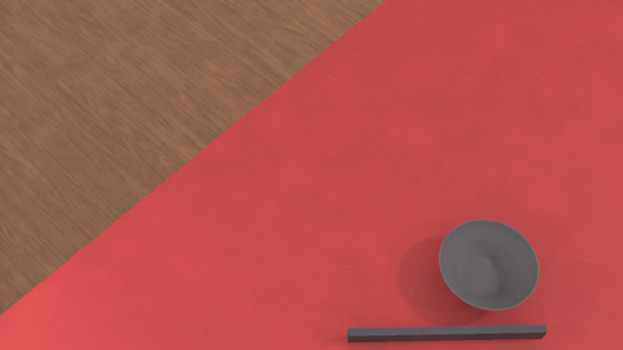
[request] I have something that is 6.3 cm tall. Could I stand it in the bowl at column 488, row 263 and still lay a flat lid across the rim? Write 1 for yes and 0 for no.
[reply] 0
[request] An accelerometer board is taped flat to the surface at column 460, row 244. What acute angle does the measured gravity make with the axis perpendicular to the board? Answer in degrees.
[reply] 46 degrees
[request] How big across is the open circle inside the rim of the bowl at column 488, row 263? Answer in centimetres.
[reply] 10.6 cm
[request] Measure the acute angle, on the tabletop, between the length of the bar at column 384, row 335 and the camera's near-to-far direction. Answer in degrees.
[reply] 89 degrees
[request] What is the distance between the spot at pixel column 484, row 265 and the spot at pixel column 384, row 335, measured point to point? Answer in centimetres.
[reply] 14.9 cm
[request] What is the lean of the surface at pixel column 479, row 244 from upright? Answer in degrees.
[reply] 47 degrees
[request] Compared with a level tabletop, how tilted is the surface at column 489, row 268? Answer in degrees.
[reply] 0 degrees
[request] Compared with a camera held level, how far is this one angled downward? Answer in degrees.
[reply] 59 degrees
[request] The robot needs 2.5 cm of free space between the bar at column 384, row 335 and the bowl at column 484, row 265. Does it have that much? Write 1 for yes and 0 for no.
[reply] 0
